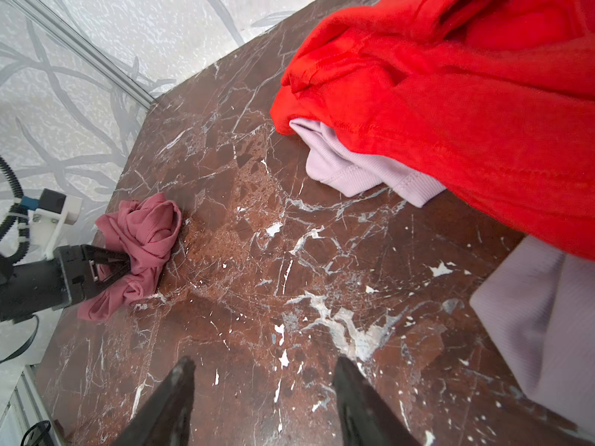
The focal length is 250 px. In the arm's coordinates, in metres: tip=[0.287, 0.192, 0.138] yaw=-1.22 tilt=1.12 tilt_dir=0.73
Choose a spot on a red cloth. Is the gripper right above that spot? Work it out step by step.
Red cloth: pixel (482, 90)
Where the gripper would land: (364, 372)
Gap right in the picture ≈ 0.105 m
Gap up in the picture ≈ 0.105 m
Picture right, in the arm's axes = (cos(yaw), sin(yaw)) = (cos(-1.22), sin(-1.22)) = (0.344, -0.939)
Picture up, in the arm's axes = (-sin(yaw), cos(yaw)) = (0.939, 0.344)
Move = gap right · picture right + gap up · picture up = 0.105 · (0.344, -0.939) + 0.105 · (0.939, 0.344) = (0.135, -0.062) m
Goal = tip + move = (0.287, 0.192) + (0.135, -0.062) = (0.422, 0.130) m
Length of the move = √(0.135² + (-0.062)²) = 0.149 m
Lined up (within 0.02 m)? 0.149 ≥ 0.02, so no
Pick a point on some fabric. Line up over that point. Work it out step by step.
Fabric: pixel (549, 305)
Where the gripper would land: (364, 372)
Gap right in the picture ≈ 0.107 m
Gap up in the picture ≈ 0.028 m
Picture right, in the arm's axes = (cos(yaw), sin(yaw)) = (cos(-1.22), sin(-1.22)) = (0.344, -0.939)
Picture up, in the arm's axes = (-sin(yaw), cos(yaw)) = (0.939, 0.344)
Move = gap right · picture right + gap up · picture up = 0.107 · (0.344, -0.939) + 0.028 · (0.939, 0.344) = (0.063, -0.091) m
Goal = tip + move = (0.287, 0.192) + (0.063, -0.091) = (0.350, 0.101) m
Length of the move = √(0.063² + (-0.091)²) = 0.111 m
Lined up already (within 0.02 m)? 0.111 ≥ 0.02, so no
